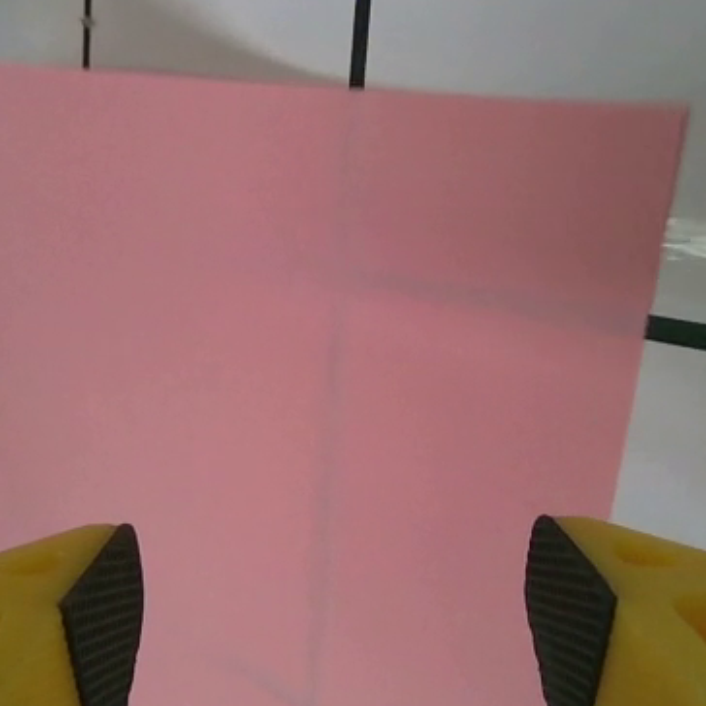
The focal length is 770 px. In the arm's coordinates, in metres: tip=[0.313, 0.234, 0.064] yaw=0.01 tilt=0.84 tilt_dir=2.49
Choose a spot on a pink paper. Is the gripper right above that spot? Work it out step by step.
Pink paper: pixel (311, 336)
Spot straight below the gripper: (536, 474)
Error right in the image ≈ -0.051 m
Error up in the image ≈ 0.023 m
Image right, in the arm's axes = (cos(yaw), sin(yaw)) = (cos(0.01), sin(0.01)) = (1.000, 0.010)
Image up, in the arm's axes = (-sin(yaw), cos(yaw)) = (-0.010, 1.000)
Move = error right × image right + error up × image up = -0.051 × (1.000, 0.010) + 0.023 × (-0.010, 1.000) = (-0.051, 0.022) m
Target = tip + move = (0.313, 0.234) + (-0.051, 0.022) = (0.262, 0.256) m
Distance to move = √((-0.051)² + 0.022²) = 0.056 m
Lined up (within 0.02 m)? 0.056 ≥ 0.02, so no
